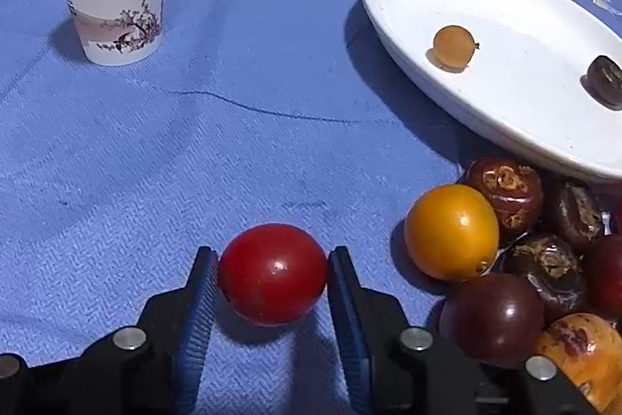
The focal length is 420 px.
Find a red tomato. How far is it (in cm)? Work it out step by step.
Pixel: (271, 282)
Edges: (272, 223), (272, 326)
Span in pixels = 326 - 223 = 103 px
Actual span ≈ 3.0 cm
Depth = focal length * actual span / span in pixels = 420 * 3.0 / 103 = 12.2 cm
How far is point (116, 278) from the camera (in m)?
0.150
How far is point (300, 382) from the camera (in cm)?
12.9
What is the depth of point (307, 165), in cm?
19.4
